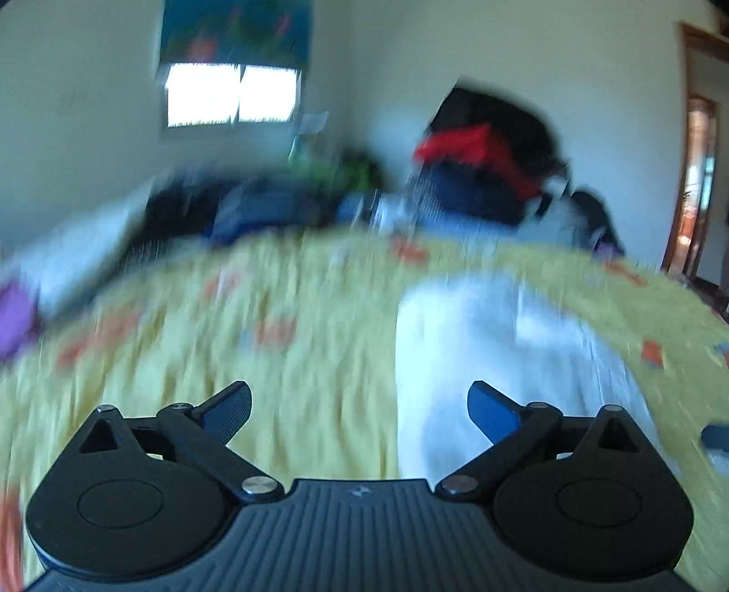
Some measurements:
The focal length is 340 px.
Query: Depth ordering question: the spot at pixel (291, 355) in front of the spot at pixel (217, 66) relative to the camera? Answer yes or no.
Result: Yes
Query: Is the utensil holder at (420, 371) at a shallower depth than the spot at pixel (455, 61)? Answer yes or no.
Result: No utensil holder visible
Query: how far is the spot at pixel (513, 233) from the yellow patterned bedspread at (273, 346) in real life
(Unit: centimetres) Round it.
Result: 75
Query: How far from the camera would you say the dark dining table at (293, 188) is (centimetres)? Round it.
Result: Dark dining table not found
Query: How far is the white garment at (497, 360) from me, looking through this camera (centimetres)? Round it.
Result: 26
